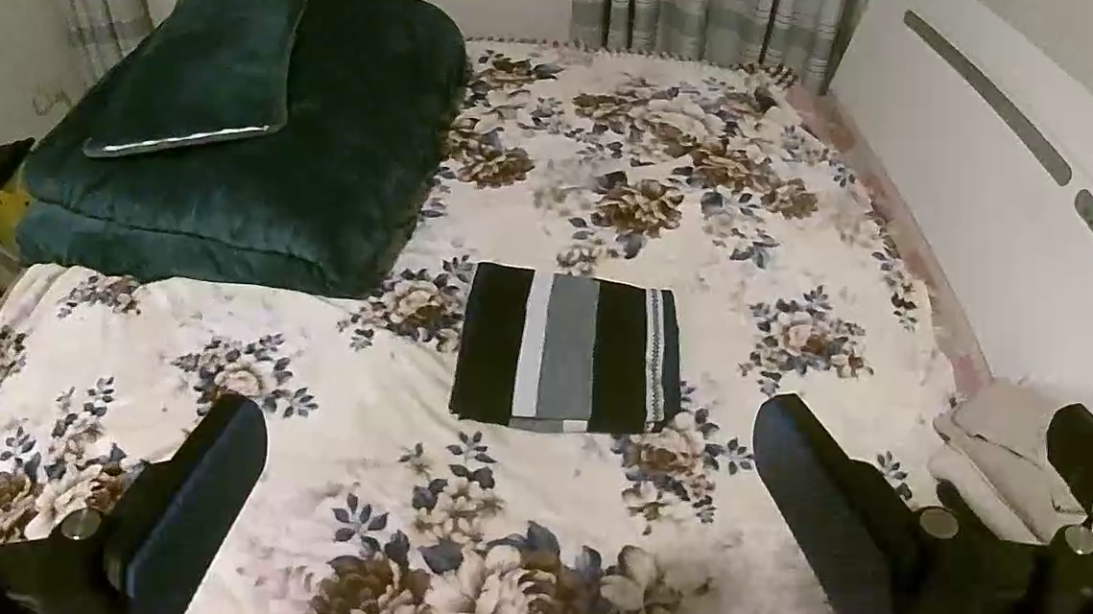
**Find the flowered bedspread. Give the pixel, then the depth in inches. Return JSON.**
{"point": [524, 611], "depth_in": 21.9}

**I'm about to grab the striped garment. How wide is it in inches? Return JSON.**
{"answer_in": 11.9}

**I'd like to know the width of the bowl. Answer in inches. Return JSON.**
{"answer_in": null}

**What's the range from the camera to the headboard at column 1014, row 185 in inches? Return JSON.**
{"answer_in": 31.0}

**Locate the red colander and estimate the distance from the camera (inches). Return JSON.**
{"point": null, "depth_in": null}

